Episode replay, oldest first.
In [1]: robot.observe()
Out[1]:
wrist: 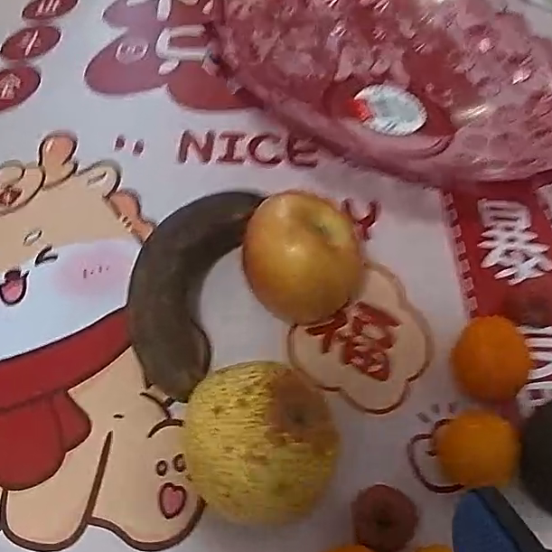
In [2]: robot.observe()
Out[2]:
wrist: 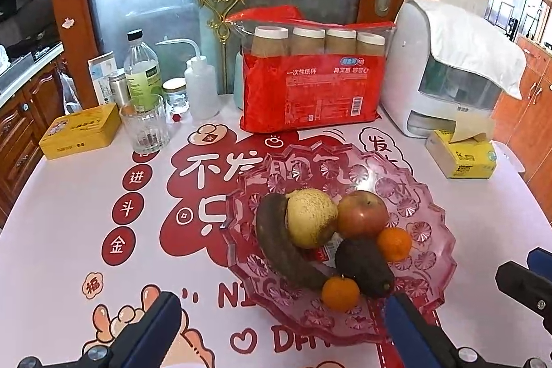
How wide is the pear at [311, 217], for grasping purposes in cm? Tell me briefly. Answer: About 5.8cm, judging by the image.
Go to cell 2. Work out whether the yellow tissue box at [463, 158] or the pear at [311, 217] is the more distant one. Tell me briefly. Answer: My answer is the yellow tissue box.
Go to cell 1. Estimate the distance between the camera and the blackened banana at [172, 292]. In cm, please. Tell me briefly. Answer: Close to 27.5cm.
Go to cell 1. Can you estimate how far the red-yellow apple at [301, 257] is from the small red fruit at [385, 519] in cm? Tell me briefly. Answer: I'd say 12.4cm.
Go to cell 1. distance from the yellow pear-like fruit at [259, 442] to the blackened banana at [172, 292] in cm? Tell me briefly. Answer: Close to 9.9cm.
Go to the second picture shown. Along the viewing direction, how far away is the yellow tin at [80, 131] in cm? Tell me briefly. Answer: The camera is 43.4cm from the yellow tin at [80, 131].
